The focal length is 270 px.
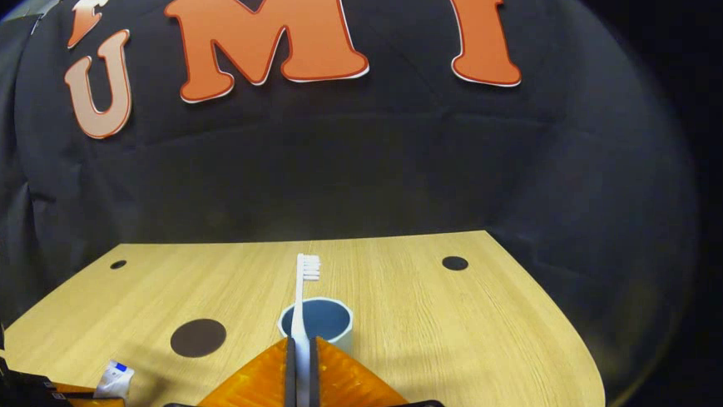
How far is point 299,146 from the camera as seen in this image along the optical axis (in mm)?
480

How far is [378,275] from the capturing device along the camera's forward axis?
47.1 cm

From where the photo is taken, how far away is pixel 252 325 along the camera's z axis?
334 millimetres

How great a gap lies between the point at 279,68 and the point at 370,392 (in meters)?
0.487

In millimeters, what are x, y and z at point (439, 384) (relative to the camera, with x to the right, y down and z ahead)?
(106, 224, 231)

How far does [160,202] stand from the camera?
522mm

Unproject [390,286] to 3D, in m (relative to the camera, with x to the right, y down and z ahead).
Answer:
(0.054, 0.156, 0.436)

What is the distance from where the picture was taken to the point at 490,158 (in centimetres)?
50.4

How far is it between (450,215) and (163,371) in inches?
24.63

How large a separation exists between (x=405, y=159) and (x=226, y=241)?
475 millimetres

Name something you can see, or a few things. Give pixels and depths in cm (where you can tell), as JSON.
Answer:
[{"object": "coaster", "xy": [198, 337], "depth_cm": 29.3}, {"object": "tube", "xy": [116, 378]}, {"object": "white toothbrush", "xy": [298, 331], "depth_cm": 13.4}]

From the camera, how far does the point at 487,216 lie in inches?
23.20

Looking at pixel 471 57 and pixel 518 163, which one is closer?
pixel 471 57

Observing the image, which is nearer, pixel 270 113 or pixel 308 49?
pixel 308 49

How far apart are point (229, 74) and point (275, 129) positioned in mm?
149

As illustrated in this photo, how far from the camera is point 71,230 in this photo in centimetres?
41.2

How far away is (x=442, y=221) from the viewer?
1.950 feet

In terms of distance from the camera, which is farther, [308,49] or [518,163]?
[518,163]
